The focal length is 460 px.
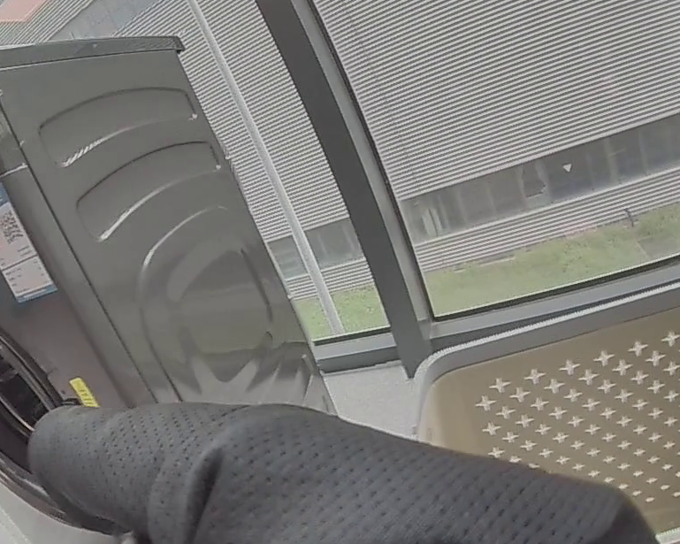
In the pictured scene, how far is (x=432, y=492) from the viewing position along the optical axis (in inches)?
2.87

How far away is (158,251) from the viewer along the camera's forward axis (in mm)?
479

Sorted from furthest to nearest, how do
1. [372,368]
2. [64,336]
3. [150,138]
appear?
[372,368] > [150,138] > [64,336]

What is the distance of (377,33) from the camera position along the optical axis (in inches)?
36.45

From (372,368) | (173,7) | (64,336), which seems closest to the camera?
(64,336)

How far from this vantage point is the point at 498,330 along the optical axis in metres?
1.06

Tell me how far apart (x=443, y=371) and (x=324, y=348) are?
774 mm

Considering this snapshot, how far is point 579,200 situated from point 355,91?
1.806ft

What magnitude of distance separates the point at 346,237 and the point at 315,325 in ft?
0.93

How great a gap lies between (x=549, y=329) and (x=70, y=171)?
52.0 cm

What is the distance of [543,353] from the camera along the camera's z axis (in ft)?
1.66

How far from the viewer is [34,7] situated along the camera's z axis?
97.6cm

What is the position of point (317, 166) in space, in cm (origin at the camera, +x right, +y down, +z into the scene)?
(-4.7, -24.2, 105.3)

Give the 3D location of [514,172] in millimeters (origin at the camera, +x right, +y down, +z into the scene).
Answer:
(388, -212, 1010)

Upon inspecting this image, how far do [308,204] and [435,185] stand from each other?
29.9cm

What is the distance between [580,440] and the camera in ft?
1.79

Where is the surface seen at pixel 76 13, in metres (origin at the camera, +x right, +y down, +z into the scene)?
(-0.662, -0.700, 0.970)

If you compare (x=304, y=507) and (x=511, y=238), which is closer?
(x=304, y=507)

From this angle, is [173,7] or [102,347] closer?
[102,347]

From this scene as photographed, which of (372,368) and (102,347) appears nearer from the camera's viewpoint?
(102,347)

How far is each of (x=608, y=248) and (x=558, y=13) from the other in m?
0.52

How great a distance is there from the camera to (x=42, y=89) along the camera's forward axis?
0.36 meters

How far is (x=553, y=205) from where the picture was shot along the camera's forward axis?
3.362ft
